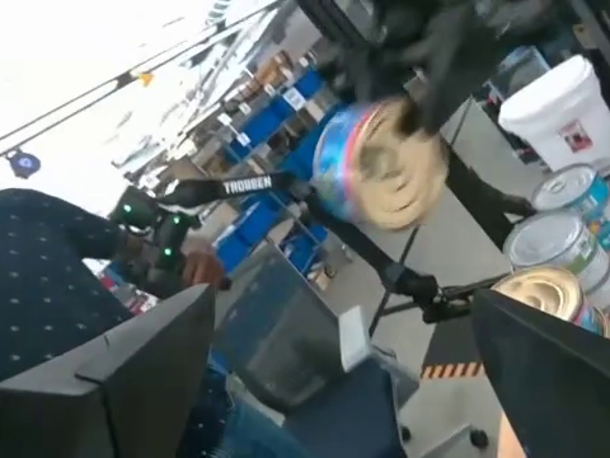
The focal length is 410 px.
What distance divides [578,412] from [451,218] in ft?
10.906

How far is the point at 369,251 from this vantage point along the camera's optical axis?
2.917 ft

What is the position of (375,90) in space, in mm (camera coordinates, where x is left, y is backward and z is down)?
(-54, -315, -106)

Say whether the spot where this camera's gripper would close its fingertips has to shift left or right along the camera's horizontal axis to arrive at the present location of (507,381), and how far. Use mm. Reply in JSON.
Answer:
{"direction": "right", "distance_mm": 33}

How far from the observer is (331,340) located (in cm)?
148.1

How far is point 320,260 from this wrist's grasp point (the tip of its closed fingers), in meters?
4.020

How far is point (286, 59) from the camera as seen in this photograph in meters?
4.411

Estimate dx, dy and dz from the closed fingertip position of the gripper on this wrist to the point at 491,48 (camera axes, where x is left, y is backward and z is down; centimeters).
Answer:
(-11.1, -15.9, -13.8)

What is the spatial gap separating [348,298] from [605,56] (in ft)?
7.674

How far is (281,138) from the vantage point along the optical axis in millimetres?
4257

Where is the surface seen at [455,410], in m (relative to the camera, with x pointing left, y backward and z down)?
(-0.654, -1.765, 0.787)

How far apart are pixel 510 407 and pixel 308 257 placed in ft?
13.076

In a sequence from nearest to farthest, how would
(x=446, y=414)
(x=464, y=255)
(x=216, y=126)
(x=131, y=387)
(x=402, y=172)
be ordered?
(x=131, y=387) → (x=402, y=172) → (x=446, y=414) → (x=464, y=255) → (x=216, y=126)

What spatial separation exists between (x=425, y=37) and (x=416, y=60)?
0.017m

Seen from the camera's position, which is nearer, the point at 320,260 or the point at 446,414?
the point at 446,414

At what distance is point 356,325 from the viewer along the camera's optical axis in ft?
4.240

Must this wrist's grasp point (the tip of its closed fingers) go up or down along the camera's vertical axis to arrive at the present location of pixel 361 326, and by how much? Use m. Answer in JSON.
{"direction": "down", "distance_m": 0.282}

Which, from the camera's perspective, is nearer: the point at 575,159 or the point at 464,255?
the point at 575,159

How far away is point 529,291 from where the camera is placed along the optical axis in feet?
1.065

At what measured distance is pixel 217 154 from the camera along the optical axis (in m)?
4.022

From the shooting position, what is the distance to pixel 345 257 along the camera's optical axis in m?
4.206

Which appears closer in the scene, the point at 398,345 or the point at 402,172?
the point at 402,172

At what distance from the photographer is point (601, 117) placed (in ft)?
6.695

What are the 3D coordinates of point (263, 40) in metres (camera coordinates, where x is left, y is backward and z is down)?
(0.435, -4.342, -1.991)

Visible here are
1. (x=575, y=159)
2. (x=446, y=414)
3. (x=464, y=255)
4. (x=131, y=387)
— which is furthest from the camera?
(x=464, y=255)

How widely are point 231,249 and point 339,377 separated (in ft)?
7.314

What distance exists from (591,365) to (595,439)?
0.47 inches
